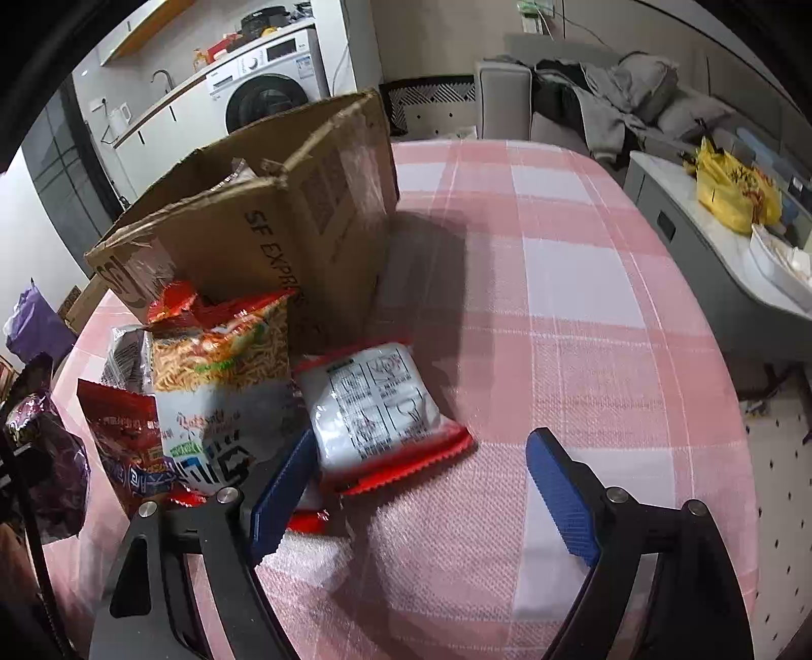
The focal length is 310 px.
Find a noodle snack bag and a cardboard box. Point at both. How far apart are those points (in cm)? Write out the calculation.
Noodle snack bag: at (379, 425), depth ≈ 13.4 cm
Cardboard box: at (308, 228), depth ≈ 11.5 cm
Offset in the image plane ≈ 8.7 cm
Depth offset = 13.4 - 11.5 = 1.9 cm
Distance = √(offset in the image plane² + depth offset²) = √(8.7² + 1.9²) = 8.9 cm
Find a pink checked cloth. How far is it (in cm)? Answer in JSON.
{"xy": [537, 296], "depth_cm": 20.2}
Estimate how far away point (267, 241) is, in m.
0.114
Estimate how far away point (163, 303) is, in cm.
14.1
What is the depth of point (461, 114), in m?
1.939
